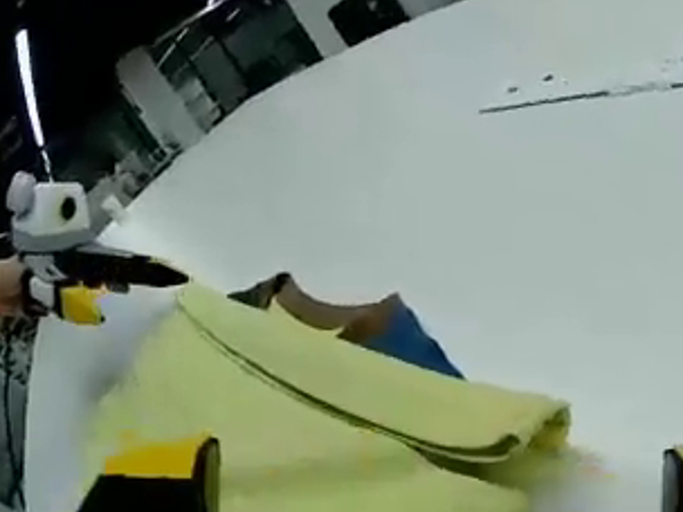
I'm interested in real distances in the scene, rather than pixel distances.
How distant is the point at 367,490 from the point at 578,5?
1.918 ft

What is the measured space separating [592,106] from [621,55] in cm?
9.0

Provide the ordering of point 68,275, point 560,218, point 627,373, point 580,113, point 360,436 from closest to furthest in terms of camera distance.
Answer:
point 627,373 < point 360,436 < point 560,218 < point 580,113 < point 68,275

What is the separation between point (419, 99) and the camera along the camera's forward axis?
51.5cm

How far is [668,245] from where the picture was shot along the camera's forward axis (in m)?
0.173

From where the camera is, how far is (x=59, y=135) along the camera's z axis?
480.0 centimetres

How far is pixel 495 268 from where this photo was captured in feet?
0.775

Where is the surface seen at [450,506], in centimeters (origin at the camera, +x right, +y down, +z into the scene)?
(3.4, 8.8, 14.5)

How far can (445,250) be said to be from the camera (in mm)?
273

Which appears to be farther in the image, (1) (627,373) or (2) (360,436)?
(2) (360,436)

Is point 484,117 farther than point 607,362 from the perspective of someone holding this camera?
Yes

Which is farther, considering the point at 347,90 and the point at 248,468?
the point at 347,90

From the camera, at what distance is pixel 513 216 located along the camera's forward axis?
258mm

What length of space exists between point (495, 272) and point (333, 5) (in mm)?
2973

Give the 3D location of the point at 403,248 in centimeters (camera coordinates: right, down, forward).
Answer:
(4.0, -0.5, 30.4)

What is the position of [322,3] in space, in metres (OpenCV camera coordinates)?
(-0.181, -1.629, 2.781)

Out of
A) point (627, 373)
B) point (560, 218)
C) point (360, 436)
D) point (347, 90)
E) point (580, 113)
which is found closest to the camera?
point (627, 373)

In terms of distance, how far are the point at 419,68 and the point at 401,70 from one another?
4.8 cm

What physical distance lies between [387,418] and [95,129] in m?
5.902

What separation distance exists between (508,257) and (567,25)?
375 millimetres

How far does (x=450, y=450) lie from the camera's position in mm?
156

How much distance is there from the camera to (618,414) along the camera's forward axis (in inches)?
5.46

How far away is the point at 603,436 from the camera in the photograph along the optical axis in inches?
5.39
